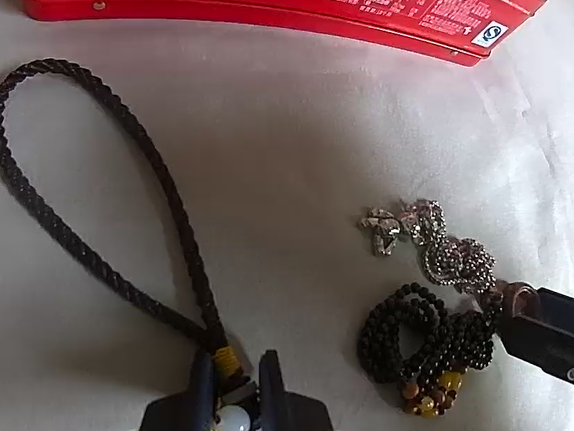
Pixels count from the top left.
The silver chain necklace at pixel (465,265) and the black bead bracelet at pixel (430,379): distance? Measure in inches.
2.1in
